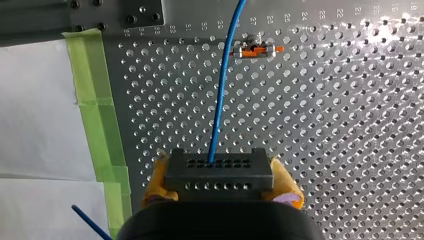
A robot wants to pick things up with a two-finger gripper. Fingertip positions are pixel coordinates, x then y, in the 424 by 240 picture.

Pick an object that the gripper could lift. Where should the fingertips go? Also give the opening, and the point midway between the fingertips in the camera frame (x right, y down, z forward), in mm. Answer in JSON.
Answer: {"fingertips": [[252, 32], [255, 69]], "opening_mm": 30, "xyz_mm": [34, -65, 252]}

